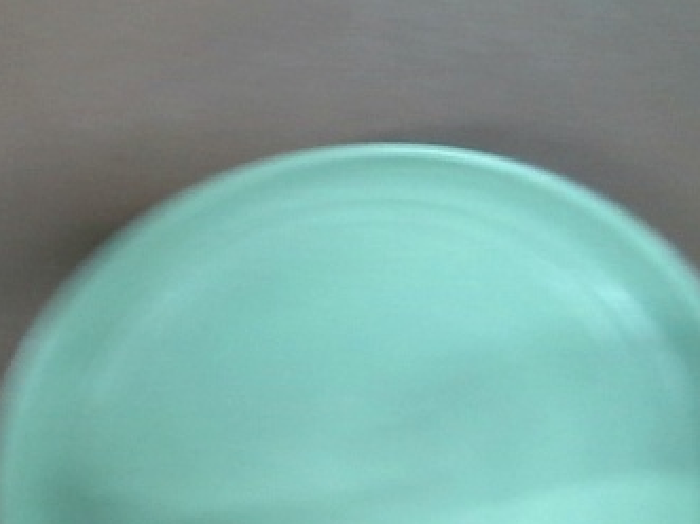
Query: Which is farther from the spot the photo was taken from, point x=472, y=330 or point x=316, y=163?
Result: point x=472, y=330
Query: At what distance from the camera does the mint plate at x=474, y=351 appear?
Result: approximately 8.7 in
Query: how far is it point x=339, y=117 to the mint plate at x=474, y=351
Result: approximately 2.8 in
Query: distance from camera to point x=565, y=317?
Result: approximately 8.7 in
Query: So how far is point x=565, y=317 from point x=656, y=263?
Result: approximately 1.1 in
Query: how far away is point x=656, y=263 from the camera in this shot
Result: approximately 8.0 in
